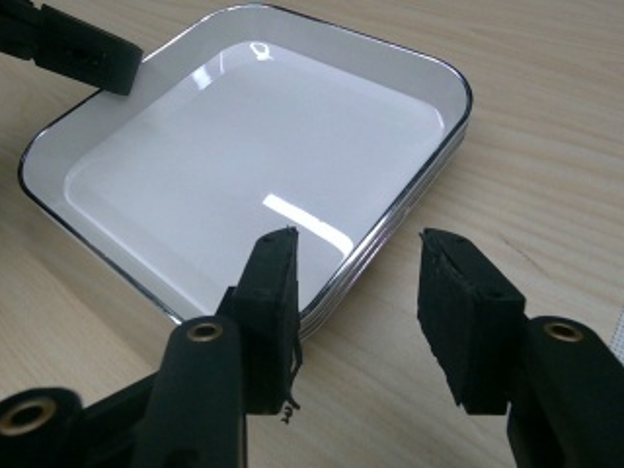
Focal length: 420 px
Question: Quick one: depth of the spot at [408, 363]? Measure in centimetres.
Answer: 14.6 centimetres

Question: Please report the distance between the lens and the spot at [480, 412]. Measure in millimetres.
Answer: 76 millimetres

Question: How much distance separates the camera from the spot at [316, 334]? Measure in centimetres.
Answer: 15.6 centimetres

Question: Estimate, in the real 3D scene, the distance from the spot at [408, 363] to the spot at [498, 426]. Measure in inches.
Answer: 1.3 inches

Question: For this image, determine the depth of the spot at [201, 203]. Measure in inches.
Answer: 7.6 inches

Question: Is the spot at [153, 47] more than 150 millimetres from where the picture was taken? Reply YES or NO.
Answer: YES

